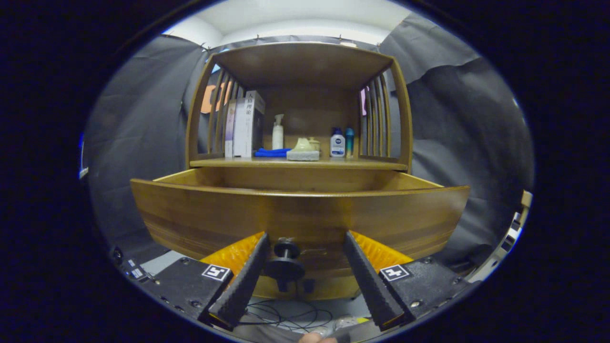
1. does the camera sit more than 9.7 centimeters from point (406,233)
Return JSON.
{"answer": true}
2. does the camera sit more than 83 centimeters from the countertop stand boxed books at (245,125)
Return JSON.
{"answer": false}
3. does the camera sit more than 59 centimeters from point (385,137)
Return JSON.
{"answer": false}
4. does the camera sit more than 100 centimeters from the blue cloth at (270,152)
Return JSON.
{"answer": false}
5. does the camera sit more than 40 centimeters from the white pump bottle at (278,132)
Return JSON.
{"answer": true}
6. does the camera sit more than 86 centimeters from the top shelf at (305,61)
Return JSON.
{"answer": false}
